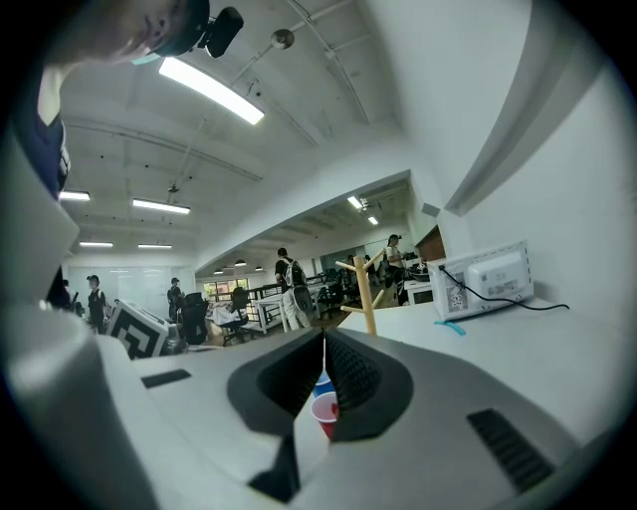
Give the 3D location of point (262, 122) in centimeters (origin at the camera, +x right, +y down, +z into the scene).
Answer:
(-95.6, -201.2, 176.0)

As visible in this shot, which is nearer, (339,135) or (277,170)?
(339,135)

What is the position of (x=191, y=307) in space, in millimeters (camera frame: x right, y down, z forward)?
(-2004, 821, 1740)

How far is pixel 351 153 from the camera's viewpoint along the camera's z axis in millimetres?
2059

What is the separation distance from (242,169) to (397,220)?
184.13 inches

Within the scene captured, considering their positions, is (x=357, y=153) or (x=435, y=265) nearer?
(x=435, y=265)

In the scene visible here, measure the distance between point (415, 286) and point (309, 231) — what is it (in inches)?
157.46

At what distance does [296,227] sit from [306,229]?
341mm

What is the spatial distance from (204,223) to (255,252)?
2115 millimetres

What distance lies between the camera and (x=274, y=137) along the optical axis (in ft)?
7.033

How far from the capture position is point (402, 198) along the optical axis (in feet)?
14.086

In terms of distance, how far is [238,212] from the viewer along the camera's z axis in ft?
11.246

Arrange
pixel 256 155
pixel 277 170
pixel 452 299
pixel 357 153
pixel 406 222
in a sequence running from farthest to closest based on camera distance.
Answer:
1. pixel 406 222
2. pixel 277 170
3. pixel 256 155
4. pixel 357 153
5. pixel 452 299

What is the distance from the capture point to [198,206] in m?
3.442

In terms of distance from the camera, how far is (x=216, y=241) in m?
4.015

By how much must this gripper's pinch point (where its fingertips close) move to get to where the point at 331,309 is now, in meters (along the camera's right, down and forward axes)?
(0.198, 1.393, 3.574)

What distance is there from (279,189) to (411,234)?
13.982 feet

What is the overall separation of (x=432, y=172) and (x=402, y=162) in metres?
0.497

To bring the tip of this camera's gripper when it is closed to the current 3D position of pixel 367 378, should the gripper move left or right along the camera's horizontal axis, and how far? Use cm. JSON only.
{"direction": "right", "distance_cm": 2.9}

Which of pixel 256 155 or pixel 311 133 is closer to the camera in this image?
pixel 311 133

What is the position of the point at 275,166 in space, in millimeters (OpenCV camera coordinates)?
(-1048, -1832, 2836)

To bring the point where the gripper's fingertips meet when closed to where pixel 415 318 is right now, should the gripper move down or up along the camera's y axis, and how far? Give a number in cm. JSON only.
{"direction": "down", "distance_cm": 27.4}

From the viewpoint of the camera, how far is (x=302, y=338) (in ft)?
0.285

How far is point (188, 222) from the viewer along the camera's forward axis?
3.972 m

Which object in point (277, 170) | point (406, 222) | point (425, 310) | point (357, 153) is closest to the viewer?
point (425, 310)

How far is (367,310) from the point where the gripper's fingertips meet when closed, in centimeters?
23.4

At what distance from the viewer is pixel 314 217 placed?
14.993 ft
